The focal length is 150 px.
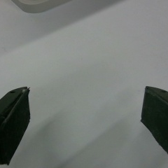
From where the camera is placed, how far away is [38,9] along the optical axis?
200 millimetres

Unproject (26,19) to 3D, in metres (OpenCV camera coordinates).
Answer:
(-0.076, -0.085, 0.193)

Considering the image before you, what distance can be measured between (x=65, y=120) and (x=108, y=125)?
33 millimetres

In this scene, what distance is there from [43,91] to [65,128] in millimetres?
39

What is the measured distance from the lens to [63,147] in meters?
0.108

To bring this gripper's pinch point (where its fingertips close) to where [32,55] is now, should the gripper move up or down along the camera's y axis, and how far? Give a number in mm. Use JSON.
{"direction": "up", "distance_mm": 37}

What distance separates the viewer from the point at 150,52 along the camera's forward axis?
16.7cm

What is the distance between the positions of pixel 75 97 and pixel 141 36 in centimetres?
11.2

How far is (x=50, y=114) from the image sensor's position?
0.122m

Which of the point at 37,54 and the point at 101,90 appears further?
the point at 37,54

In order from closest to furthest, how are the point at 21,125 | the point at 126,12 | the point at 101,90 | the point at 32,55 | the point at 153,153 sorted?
the point at 21,125 < the point at 153,153 < the point at 101,90 < the point at 32,55 < the point at 126,12

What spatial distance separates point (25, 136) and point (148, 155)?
90 millimetres

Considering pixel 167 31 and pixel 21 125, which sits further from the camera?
pixel 167 31

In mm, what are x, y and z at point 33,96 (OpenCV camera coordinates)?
(-44, 11, 130)

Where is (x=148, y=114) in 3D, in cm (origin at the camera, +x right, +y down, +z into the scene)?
(3.5, 1.6, 8.4)

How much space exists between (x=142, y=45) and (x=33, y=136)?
0.477 feet

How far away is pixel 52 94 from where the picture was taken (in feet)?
0.432

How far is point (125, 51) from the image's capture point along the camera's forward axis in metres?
0.166

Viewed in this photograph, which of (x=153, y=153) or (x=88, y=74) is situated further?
(x=88, y=74)

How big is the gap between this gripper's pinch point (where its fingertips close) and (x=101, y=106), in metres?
0.022

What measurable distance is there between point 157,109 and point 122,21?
0.151 metres

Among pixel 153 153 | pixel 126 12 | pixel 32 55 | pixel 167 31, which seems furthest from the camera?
pixel 126 12

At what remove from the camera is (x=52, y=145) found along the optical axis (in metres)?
0.108

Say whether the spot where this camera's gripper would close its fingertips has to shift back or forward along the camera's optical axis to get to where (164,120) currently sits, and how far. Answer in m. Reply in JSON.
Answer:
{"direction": "back", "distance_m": 0.040}

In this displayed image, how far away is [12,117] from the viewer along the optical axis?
0.067 m

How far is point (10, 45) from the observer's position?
6.49 inches

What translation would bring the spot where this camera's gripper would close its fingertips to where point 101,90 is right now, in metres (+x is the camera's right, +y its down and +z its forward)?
(0.014, -0.002, 0.023)
